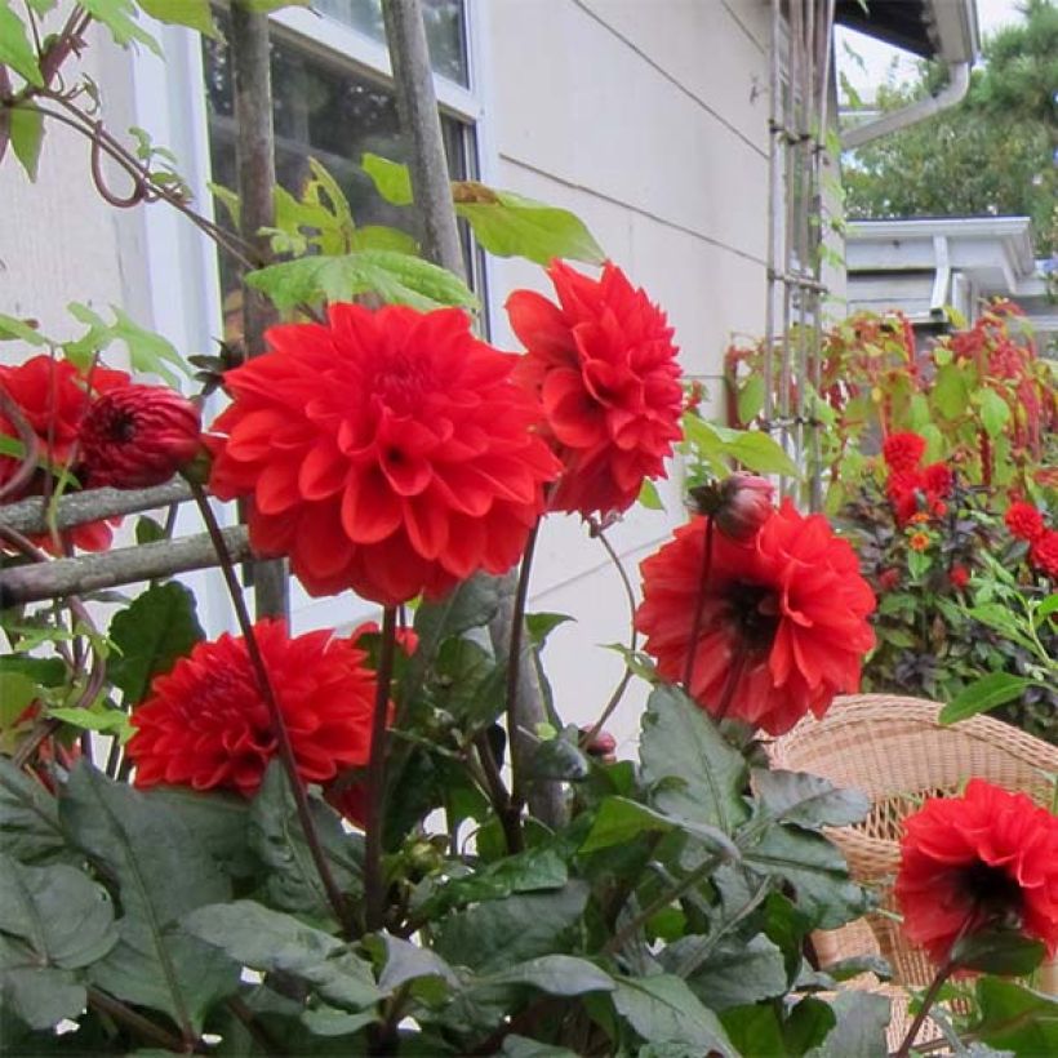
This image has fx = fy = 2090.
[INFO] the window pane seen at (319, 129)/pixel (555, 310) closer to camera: pixel (555, 310)
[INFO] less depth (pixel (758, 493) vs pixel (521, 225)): pixel (758, 493)
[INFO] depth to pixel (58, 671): 106.0 cm
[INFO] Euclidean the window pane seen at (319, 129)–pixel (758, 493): 130.1 cm
